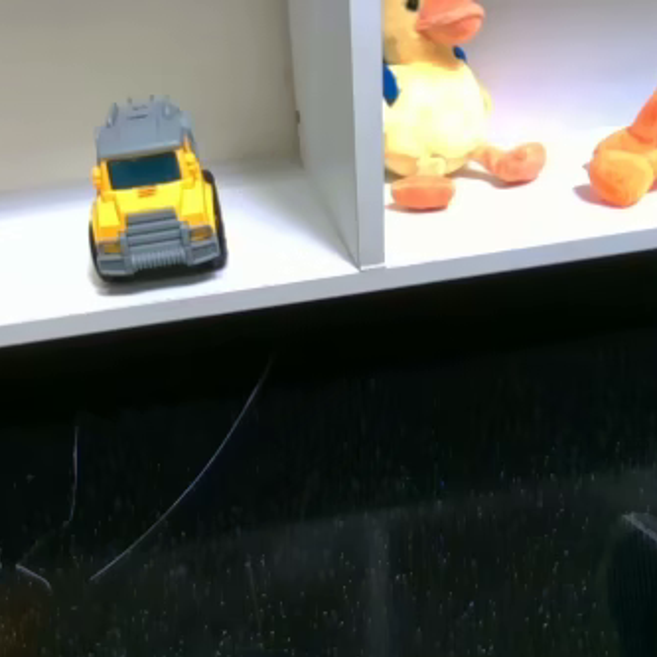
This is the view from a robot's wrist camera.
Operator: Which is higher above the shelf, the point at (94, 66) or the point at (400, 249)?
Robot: The point at (94, 66).
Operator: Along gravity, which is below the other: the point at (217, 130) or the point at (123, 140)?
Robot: The point at (217, 130).
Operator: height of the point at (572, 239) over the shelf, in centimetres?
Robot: ~0.0 cm.
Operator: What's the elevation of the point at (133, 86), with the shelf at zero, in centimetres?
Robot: ~5.6 cm.
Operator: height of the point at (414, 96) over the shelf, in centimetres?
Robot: ~5.2 cm.
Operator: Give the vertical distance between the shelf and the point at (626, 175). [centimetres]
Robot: ~1.6 cm.
